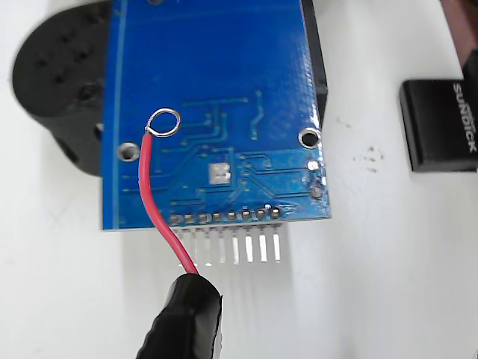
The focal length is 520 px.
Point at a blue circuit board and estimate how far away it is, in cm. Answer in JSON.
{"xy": [219, 61], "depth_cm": 21.2}
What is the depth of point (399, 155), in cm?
28.0
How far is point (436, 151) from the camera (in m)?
0.263
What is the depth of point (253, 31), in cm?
21.6
